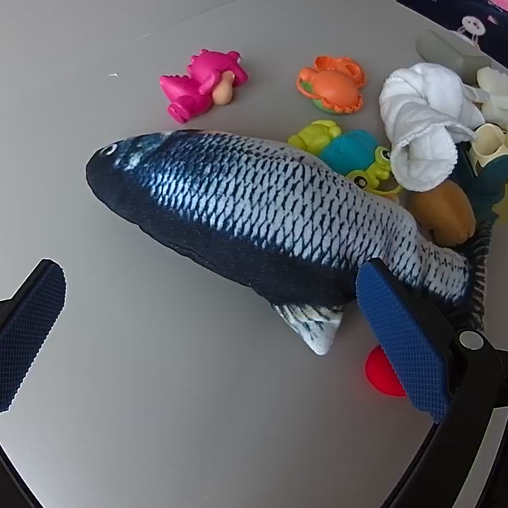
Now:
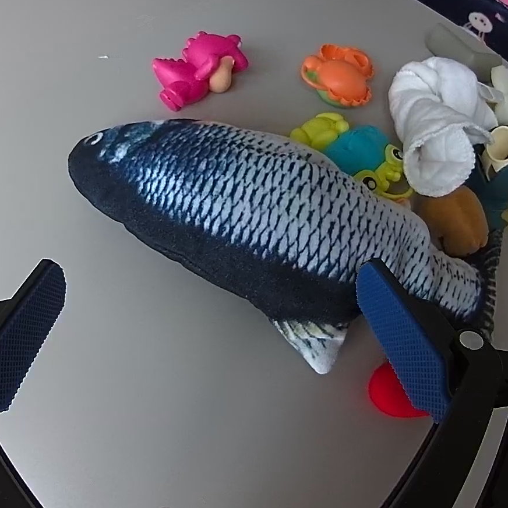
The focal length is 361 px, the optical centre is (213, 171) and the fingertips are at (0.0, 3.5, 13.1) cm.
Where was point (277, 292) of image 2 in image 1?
[276, 279]
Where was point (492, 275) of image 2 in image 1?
[481, 262]
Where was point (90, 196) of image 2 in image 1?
[107, 200]
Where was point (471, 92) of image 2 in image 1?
[455, 93]
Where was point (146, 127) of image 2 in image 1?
[156, 137]
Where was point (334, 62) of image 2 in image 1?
[328, 72]
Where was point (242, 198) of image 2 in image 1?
[243, 197]
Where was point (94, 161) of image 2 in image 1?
[110, 169]
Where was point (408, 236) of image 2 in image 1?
[395, 226]
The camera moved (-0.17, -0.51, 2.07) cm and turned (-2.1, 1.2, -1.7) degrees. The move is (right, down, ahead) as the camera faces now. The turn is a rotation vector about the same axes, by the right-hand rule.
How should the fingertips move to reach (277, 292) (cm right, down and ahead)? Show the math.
In image 1: (276, 279)
Lens distortion: small
With the camera's turn undone = (276, 279) rotated by (2.1, -1.2, 1.7) degrees = (265, 266)
Parallax in y = 266 - 292 = -26 px
Pixels from centre = 266 - 171 = 95 px
Depth = (focal length * move down - pixels from centre * move ahead) / parallax = (361 * (-0.51) - 95 * 2.07) / (-26) = (-184.11 - 196.65) / (-26) = -380.76 / (-26) = 14.6 cm
Right of the camera ≈ 2.7 cm
Down from the camera ≈ 5.2 cm
From the fingertips = (right, down, depth) - fingertips = (2.7, 5.2, 14.6) - (0.0, 3.5, 13.1) = (2.7, 1.7, 1.5) cm
Between the fingers? no
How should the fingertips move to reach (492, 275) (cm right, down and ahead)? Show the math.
In image 1: (481, 262)
Lens distortion: too large to triangulate
Estimated depth ≈ 15.1 cm
Right of the camera ≈ 15.7 cm
Down from the camera ≈ 5.8 cm
From the fingertips = (right, down, depth) - fingertips = (15.7, 5.8, 15.1) - (0.0, 3.5, 13.1) = (15.7, 2.3, 2.0) cm
Between the fingers? no
